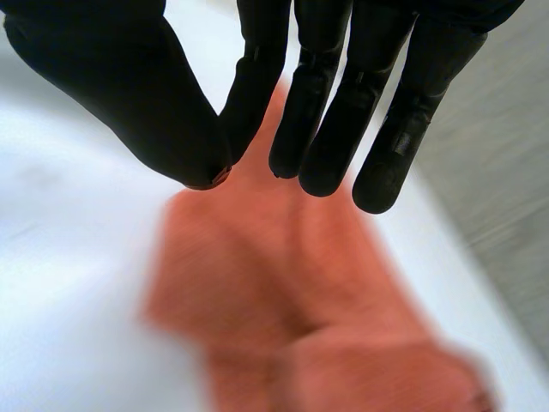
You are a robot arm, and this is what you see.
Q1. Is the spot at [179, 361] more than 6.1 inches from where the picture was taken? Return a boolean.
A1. True

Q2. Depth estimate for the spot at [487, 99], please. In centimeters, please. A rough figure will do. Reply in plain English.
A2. The distance between the lens and the spot at [487, 99] is 63 centimeters.

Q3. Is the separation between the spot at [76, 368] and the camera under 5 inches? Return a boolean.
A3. False

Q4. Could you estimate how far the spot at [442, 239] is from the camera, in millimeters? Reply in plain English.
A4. The estimated depth of the spot at [442, 239] from the camera is 662 millimeters.

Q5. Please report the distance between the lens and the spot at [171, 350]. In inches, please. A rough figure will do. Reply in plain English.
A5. From the viewpoint of this photo, the spot at [171, 350] is 10 inches away.

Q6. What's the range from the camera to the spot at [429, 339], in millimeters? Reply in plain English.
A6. Relative to the camera, the spot at [429, 339] sits at a depth of 463 millimeters.

